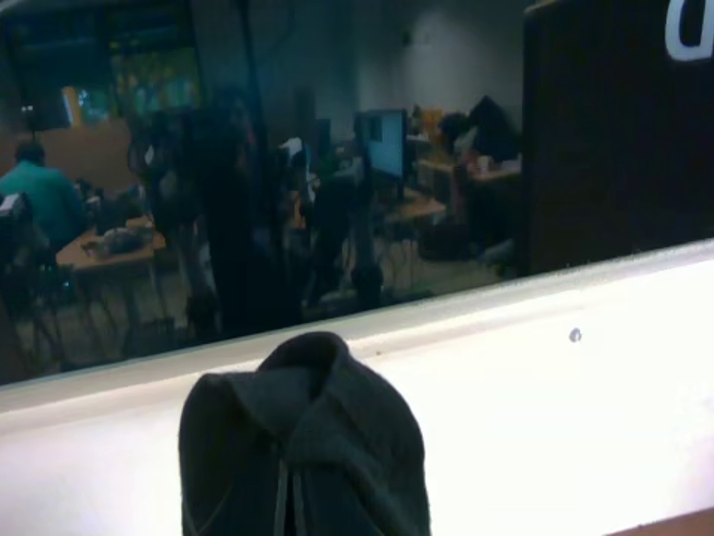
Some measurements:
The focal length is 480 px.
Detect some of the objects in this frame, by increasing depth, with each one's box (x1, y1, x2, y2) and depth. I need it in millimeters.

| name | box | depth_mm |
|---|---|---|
| computer monitor | [358, 110, 408, 200] | 497 |
| wooden desk | [57, 217, 168, 357] | 499 |

